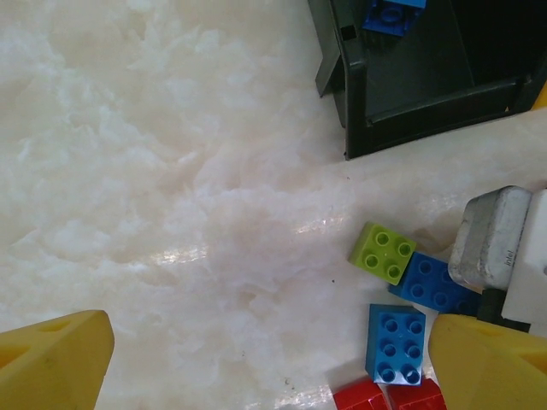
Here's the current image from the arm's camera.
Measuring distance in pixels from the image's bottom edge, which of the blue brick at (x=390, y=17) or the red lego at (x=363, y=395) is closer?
the red lego
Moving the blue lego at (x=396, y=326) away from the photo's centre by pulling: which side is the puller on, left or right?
right
